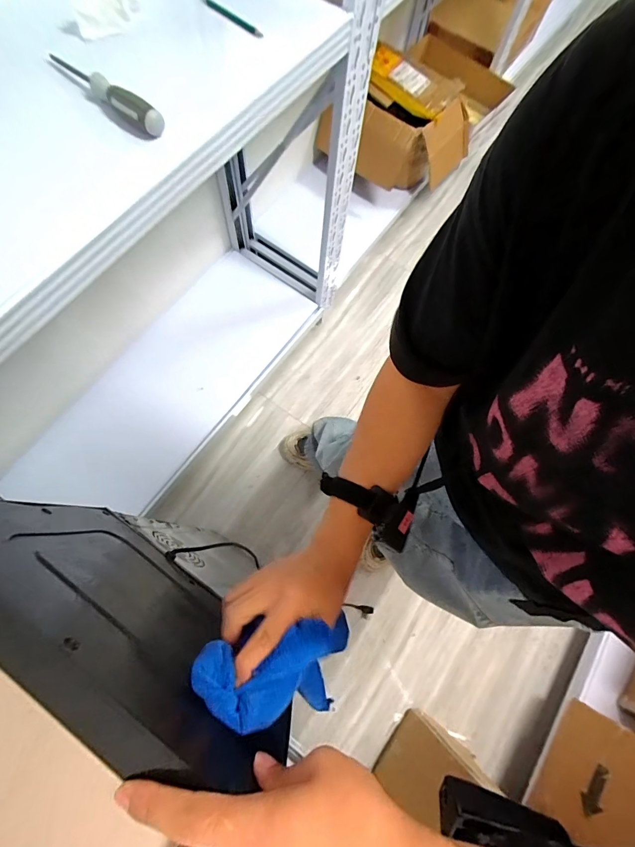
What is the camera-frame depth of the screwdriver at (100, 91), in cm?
49.8
